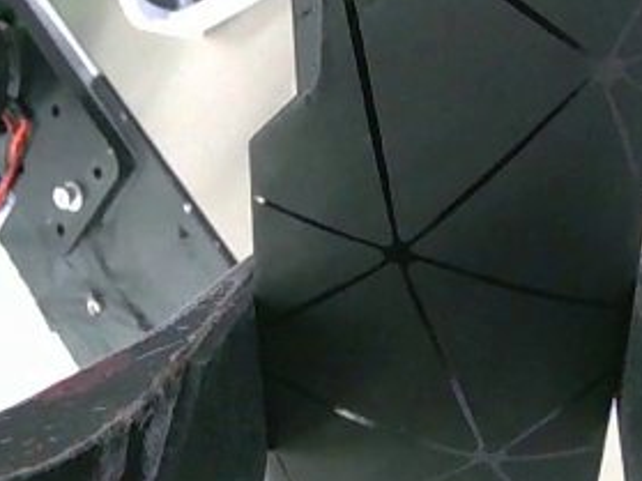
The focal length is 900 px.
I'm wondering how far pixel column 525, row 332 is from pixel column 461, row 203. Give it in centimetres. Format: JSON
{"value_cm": 2.2}

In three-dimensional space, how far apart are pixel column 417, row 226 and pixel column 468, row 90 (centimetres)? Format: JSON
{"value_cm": 2.0}

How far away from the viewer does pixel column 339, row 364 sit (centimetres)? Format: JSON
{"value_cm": 13.0}

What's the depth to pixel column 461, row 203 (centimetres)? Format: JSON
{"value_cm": 11.5}

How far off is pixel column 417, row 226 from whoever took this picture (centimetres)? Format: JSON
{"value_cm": 11.7}

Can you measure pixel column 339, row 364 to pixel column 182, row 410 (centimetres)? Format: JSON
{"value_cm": 3.9}

